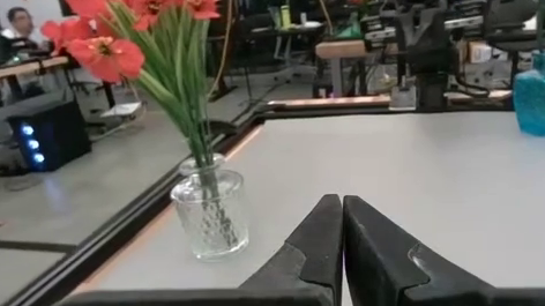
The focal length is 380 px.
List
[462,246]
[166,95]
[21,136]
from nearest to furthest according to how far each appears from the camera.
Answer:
[166,95] < [462,246] < [21,136]

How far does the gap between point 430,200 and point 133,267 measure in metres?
0.337

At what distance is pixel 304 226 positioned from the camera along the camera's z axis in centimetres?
8.4

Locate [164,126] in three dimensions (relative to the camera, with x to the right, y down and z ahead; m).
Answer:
(-1.159, -0.290, 4.179)

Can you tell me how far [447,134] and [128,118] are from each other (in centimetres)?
430.8

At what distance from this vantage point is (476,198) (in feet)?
1.357

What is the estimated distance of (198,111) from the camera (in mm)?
333

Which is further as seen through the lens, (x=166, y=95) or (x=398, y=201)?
(x=398, y=201)

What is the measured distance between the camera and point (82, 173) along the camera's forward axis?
3252 mm

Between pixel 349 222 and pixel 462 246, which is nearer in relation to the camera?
pixel 349 222

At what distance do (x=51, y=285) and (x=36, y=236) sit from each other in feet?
7.815

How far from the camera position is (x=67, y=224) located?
97.60 inches

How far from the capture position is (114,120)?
14.204 feet

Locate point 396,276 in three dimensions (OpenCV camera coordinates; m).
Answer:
(0.021, 0.020, 0.060)

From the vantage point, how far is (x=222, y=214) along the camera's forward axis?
37.5 cm

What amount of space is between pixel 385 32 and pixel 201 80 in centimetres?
38.1

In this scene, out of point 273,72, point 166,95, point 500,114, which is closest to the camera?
point 166,95

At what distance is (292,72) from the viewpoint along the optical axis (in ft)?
15.999

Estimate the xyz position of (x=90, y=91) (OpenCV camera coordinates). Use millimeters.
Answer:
(-2310, -786, 4981)

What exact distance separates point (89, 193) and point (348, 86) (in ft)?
6.650

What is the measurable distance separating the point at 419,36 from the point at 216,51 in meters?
4.528

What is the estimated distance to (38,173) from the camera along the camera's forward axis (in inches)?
133.84

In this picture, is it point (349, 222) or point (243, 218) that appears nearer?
point (349, 222)
